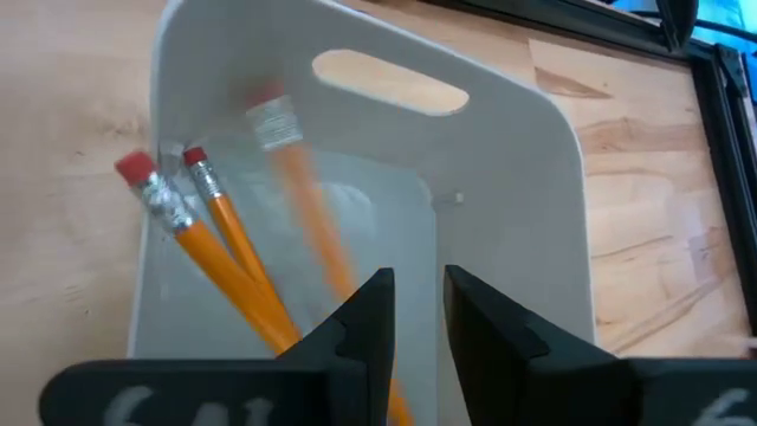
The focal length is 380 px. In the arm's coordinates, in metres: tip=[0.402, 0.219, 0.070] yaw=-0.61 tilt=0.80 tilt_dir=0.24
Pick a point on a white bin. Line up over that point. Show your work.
White bin: at (509, 213)
Going straight down, the gripper lands at: (317, 290)
Gap right in the image ≈ 0.064 m
Gap up in the image ≈ 0.031 m
Image right, in the arm's axes = (cos(yaw), sin(yaw)) = (cos(-0.61), sin(-0.61)) = (0.820, -0.573)
Image up, in the arm's axes = (-sin(yaw), cos(yaw)) = (0.573, 0.820)
Move = gap right × image right + gap up × image up = 0.064 × (0.820, -0.573) + 0.031 × (0.573, 0.820) = (0.070, -0.011) m
New position = tip + move = (0.402, 0.219) + (0.070, -0.011) = (0.472, 0.208) m
Distance to move = √(0.070² + (-0.011)²) = 0.071 m
Lined up to begin with (within 0.02 m)? 0.071 ≥ 0.02, so no
